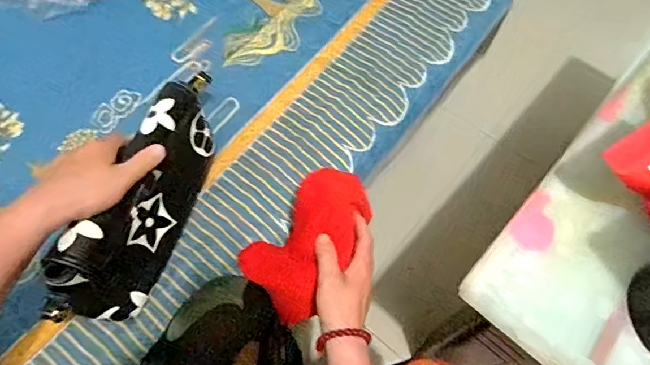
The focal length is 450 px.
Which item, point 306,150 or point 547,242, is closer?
point 547,242

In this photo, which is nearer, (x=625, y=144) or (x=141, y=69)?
(x=625, y=144)

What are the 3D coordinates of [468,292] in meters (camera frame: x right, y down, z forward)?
(0.157, 0.121, 0.492)

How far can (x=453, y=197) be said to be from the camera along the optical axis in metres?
1.087

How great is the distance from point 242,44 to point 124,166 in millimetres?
372

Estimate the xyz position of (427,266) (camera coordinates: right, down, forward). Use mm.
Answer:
(236, 195, 1032)

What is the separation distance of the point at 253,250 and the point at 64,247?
21.9cm

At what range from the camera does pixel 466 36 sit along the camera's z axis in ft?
2.531

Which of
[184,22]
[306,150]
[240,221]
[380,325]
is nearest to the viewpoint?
[240,221]

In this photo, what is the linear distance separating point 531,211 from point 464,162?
0.620m

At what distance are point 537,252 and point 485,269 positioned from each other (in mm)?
68

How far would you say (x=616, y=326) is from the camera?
1.600ft

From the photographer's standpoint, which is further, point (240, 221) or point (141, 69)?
point (141, 69)

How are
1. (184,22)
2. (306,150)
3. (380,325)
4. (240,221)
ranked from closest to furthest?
1. (240,221)
2. (306,150)
3. (184,22)
4. (380,325)

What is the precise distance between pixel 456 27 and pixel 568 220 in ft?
1.318

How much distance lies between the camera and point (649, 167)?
0.469 m

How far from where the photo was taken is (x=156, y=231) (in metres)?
0.537

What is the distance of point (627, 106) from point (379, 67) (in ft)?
1.190

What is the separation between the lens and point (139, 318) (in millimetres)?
541

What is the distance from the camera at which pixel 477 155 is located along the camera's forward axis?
1.144 meters

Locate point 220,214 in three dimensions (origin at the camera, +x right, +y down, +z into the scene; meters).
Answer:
(-0.139, 0.043, 0.596)

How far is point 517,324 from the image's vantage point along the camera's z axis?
0.479 metres

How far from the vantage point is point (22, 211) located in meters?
0.375
